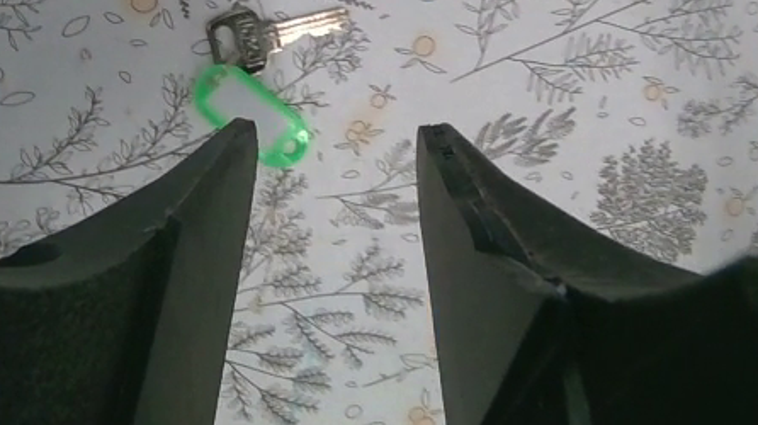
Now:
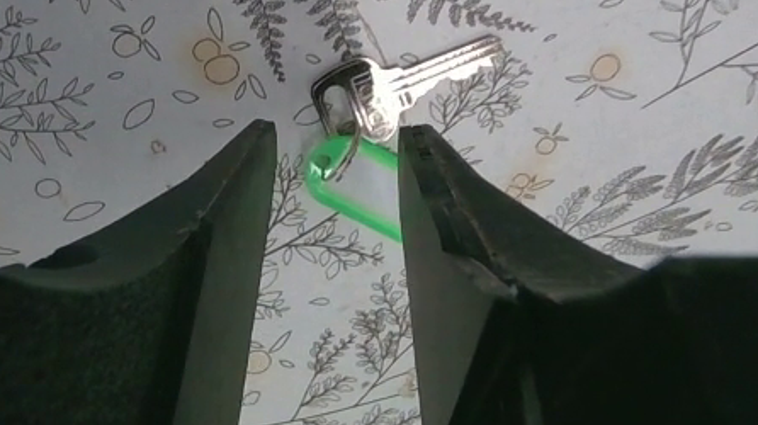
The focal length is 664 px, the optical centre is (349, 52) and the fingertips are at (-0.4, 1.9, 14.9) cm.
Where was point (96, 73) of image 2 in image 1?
out of view
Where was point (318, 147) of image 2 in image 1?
[207, 73]
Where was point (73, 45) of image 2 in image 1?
out of view
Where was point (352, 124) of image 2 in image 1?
[235, 58]
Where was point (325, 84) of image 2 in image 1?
[217, 24]
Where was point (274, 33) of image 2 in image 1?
out of view
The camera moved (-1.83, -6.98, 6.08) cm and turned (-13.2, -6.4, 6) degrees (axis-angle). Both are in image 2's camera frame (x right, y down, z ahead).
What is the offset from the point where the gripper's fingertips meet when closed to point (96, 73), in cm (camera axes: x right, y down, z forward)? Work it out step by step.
In image 1: out of view, so can't triangulate
Estimated depth ≈ 16.6 cm
Right of the camera = (x − centre x) × depth ÷ focal length = (96 − 349) × 16.6 ÷ 664 = -6.3 cm
Down from the camera = (y − centre y) × depth ÷ focal length = (73 − 52) × 16.6 ÷ 664 = 0.5 cm
Offset = (right, down, depth) − fingertips = (-6.3, 0.5, 16.6) − (-0.4, 1.9, 14.9) = (-5.9, -1.4, 1.7) cm
Between the fingers? no
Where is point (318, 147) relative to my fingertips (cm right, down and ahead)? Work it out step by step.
In image 1: (207, 73)
Lens distortion: small
Without the rotation = (207, 73) rotated by (13.2, 6.4, -6) degrees = (276, -70)
Parallax in y = -70 − 147 = -217 px
Pixels from centre = -70 − 52 = -122 px
Depth = (focal length × move down − pixels from centre × move ahead) ÷ parallax = (664 × (-6.98) − (-122) × 6.08) ÷ (-217) = (-4634.72 − (-741.76)) ÷ (-217) = -3892.96 ÷ (-217) = 17.9 cm
Right of the camera = (x − centre x) × depth ÷ focal length = (318 − 349) × 17.9 ÷ 664 = -0.8 cm
Down from the camera = (y − centre y) × depth ÷ focal length = (147 − 52) × 17.9 ÷ 664 = 2.6 cm
Offset = (right, down, depth) − fingertips = (-0.8, 2.6, 17.9) − (-0.4, 1.9, 14.9) = (-0.4, 0.7, 3.0) cm
Between the fingers? no
